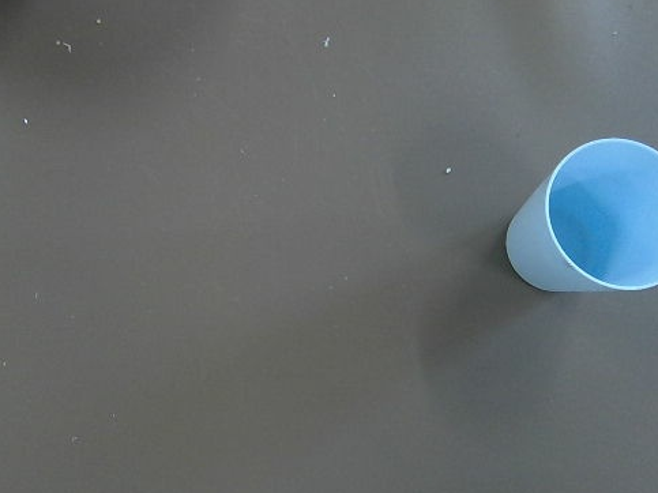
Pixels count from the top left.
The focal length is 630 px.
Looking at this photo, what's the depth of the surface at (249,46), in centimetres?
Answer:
41.1 cm
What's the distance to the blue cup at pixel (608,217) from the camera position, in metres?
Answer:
0.384 m
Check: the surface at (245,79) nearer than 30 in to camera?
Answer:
yes
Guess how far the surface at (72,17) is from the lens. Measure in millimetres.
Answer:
405 mm
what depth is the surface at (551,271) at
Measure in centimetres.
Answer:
35.0 cm
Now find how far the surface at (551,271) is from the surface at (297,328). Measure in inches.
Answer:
5.7 in
